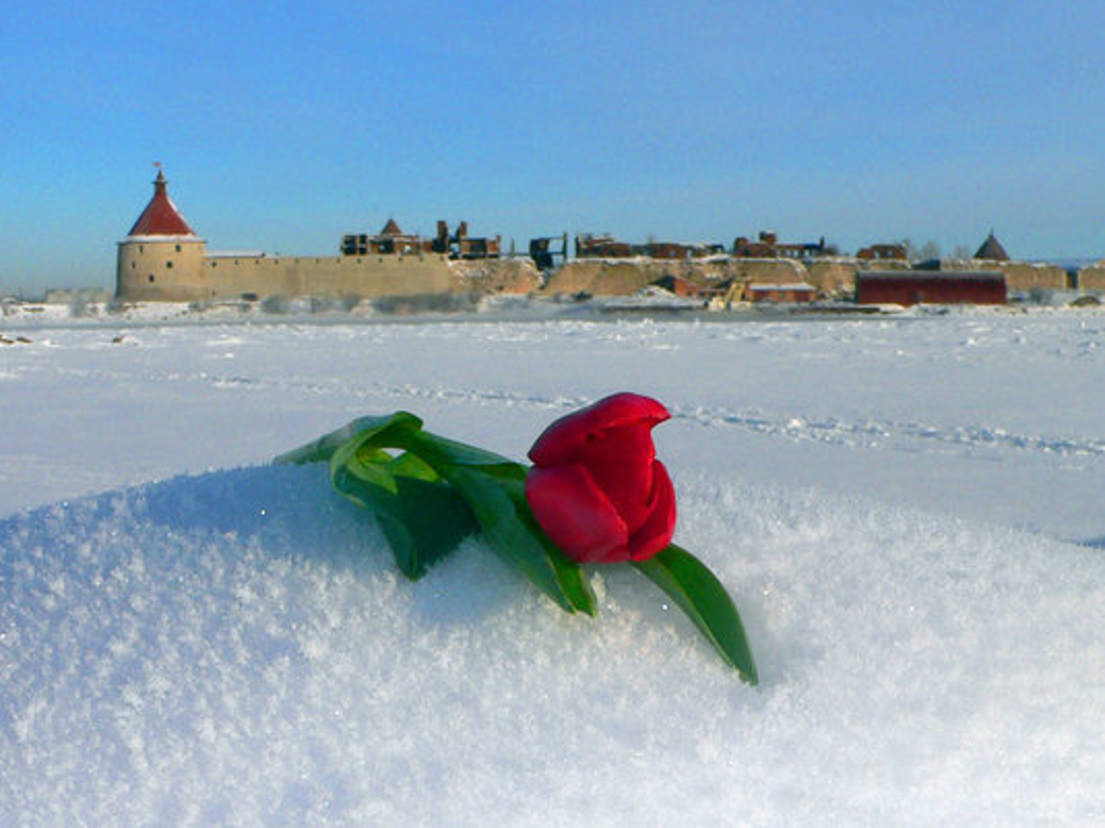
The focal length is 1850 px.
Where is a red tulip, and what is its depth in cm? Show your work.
Location: (604, 482)
Opposite edges: (604, 399), (606, 560)
Size in pixels = sqrt((606 - 604)^2 + (560 - 399)^2) = 161 px
Actual size: about 5.8 cm
Distance = focal length * actual size / size in pixels = 1850 * 5.8 / 161 = 66.6 cm
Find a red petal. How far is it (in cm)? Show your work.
Location: (595, 424)
Opposite edges: (529, 453), (655, 401)
Size in pixels = sqrt((655 - 529)^2 + (453 - 401)^2) = 136 px
Actual size: about 4.9 cm
Distance = focal length * actual size / size in pixels = 1850 * 4.9 / 136 = 66.7 cm
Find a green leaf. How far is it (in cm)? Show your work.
Location: (397, 490)
Opposite edges: (345, 428), (449, 552)
Size in pixels = sqrt((449 - 345)^2 + (552 - 428)^2) = 162 px
Actual size: about 6.0 cm
Distance = focal length * actual size / size in pixels = 1850 * 6.0 / 162 = 68.5 cm
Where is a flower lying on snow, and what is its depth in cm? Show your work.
Location: (535, 504)
Opposite edges: (283, 455), (725, 591)
Size in pixels = sqrt((725 - 283)^2 + (591 - 455)^2) = 462 px
Actual size: about 16.8 cm
Distance = focal length * actual size / size in pixels = 1850 * 16.8 / 462 = 67.3 cm
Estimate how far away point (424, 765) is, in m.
0.614
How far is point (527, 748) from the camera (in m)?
0.620
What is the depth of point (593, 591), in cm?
67.1
